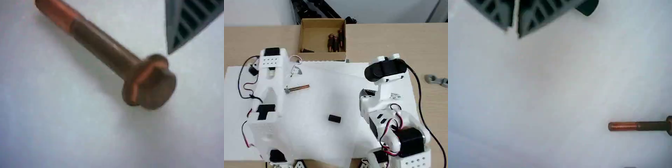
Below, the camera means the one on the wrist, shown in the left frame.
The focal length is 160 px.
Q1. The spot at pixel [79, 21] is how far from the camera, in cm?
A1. approximately 10 centimetres

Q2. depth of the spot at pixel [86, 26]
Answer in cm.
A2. approximately 10 centimetres

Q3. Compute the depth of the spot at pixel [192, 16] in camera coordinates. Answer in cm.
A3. approximately 7 centimetres

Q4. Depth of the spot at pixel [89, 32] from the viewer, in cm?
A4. approximately 10 centimetres

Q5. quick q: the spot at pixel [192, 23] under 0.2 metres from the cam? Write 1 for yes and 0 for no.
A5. 1

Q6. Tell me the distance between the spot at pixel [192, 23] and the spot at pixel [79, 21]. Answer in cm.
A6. approximately 7 centimetres

